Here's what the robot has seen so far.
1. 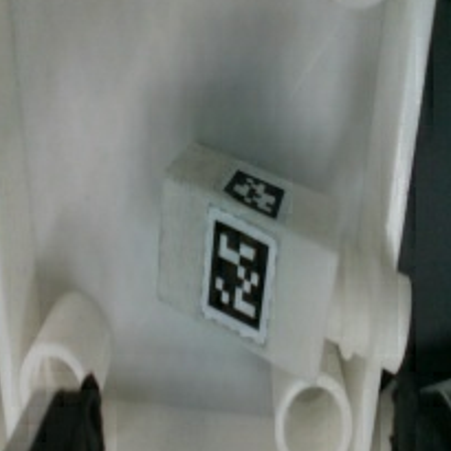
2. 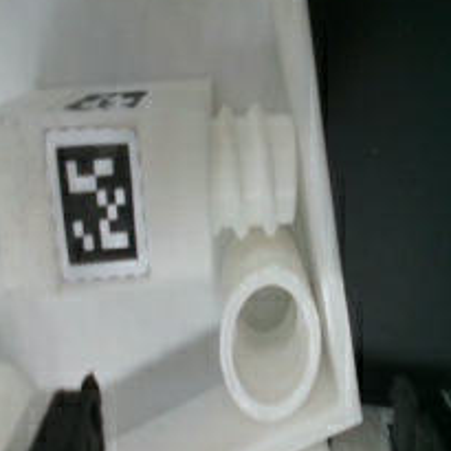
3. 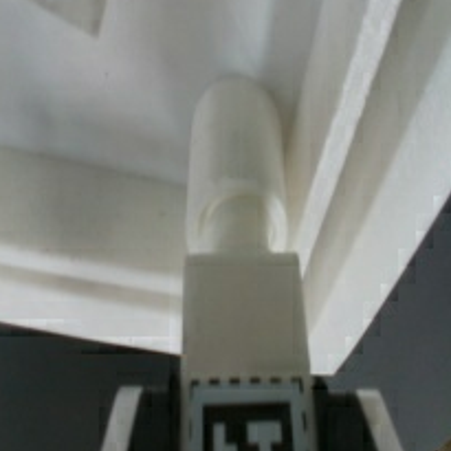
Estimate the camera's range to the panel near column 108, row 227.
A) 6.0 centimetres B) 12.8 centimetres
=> B
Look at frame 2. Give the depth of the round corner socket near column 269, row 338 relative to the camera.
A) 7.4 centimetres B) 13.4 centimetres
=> B
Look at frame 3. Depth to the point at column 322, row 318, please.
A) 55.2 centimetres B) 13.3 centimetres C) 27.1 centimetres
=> B
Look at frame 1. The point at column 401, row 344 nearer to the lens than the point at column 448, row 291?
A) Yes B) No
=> A
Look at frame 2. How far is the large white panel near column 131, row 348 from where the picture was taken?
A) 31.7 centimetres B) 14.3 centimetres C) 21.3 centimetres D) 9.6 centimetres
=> B
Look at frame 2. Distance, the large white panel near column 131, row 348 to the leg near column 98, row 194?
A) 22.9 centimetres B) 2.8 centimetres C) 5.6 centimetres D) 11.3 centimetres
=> C
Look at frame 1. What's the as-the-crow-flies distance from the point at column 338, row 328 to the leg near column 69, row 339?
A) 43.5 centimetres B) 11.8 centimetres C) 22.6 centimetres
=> B
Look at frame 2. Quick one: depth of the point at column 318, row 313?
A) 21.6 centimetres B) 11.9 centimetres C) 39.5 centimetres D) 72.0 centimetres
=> B
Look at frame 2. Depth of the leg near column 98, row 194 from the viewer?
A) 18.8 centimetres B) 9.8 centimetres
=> B
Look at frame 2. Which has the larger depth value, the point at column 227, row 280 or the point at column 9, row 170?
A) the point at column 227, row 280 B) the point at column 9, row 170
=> A
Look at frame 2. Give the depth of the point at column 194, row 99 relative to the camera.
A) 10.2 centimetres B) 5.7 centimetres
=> A
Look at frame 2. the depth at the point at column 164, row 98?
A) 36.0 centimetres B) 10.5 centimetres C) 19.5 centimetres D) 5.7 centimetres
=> B
